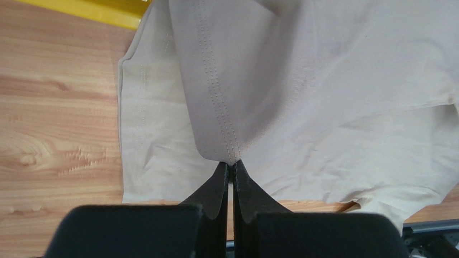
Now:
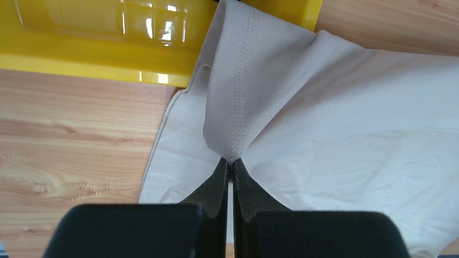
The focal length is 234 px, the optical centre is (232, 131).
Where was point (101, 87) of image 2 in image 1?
[97, 36]
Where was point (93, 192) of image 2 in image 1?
[88, 161]
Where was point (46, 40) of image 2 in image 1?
out of view
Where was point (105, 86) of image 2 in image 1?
[102, 35]
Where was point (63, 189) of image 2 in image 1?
[54, 159]
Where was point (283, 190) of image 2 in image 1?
[285, 153]
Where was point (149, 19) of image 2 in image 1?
out of view
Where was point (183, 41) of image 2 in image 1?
out of view
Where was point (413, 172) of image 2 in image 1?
[408, 130]
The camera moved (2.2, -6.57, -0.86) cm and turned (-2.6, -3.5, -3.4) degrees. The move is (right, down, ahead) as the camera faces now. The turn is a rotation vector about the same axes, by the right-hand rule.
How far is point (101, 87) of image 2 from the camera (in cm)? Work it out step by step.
In image 1: (97, 36)
Lens distortion: small
Without the rotation = (97, 36) rotated by (2.6, 3.5, 3.4) degrees = (119, 19)
Parallax in y = 19 - 87 = -68 px
Pixels from centre = 19 - 131 = -112 px
Depth = (focal length * move down - pixels from centre * move ahead) / parallax = (234 * (-6.57) - (-112) * (-0.86)) / (-68) = (-1537.38 - 96.32) / (-68) = -1633.7 / (-68) = 24.0 cm
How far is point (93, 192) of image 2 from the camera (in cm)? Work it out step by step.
In image 1: (88, 161)
Lens distortion: small
Without the rotation = (88, 161) rotated by (2.6, 3.5, 3.4) degrees = (106, 142)
Parallax in y = 142 - 192 = -50 px
Pixels from centre = 142 - 131 = 11 px
Depth = (focal length * move down - pixels from centre * move ahead) / parallax = (234 * (-6.57) - 11 * (-0.86)) / (-50) = (-1537.38 - (-9.46)) / (-50) = -1527.92 / (-50) = 30.6 cm
